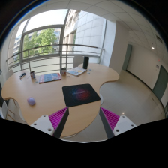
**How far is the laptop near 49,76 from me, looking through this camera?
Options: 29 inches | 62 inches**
29 inches

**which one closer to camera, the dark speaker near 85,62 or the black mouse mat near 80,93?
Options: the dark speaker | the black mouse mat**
the black mouse mat

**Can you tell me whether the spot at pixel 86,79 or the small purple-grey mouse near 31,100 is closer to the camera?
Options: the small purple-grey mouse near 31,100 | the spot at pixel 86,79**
the small purple-grey mouse near 31,100

